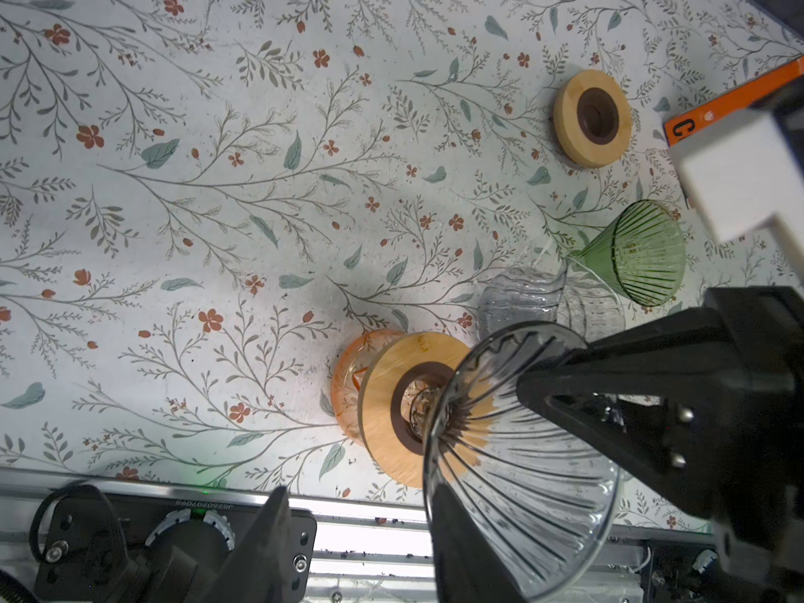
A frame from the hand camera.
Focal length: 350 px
Operator: How far must the fingertips go to be at the green ribbed dripper at (637, 253) (cm)? Return JSON.
Robot: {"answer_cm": 41.6}
